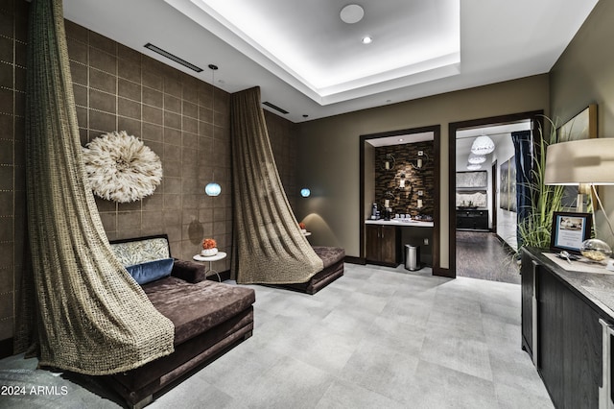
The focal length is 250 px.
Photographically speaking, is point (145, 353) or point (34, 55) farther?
point (34, 55)

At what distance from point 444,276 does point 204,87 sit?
4863 millimetres

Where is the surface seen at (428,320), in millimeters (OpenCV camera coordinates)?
(1325, 1262, 2750)

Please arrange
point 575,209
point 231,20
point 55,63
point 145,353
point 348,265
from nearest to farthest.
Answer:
point 145,353, point 55,63, point 575,209, point 231,20, point 348,265

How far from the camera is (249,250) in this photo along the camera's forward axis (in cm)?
390

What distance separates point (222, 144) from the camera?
13.3ft

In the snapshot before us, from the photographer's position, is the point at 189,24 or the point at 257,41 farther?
the point at 257,41

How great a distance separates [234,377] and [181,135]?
9.88ft

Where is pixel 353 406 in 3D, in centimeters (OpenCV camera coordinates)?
(30, 129, 161)

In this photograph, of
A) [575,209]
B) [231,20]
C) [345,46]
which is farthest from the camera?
[345,46]

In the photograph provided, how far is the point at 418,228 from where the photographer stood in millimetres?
5215

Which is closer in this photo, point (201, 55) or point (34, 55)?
point (34, 55)

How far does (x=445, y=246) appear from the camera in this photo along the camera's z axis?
421 cm

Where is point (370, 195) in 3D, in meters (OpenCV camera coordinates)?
(1.37, -0.20, 5.42)

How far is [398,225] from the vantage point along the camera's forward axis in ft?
15.8

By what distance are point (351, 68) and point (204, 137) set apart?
2.61 metres

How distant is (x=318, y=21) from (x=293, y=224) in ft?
8.54

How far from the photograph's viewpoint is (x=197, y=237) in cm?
369

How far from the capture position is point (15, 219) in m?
2.20

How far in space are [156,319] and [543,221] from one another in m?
3.79

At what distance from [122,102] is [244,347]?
296 centimetres

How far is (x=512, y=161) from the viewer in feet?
21.2

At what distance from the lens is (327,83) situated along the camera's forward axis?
466cm
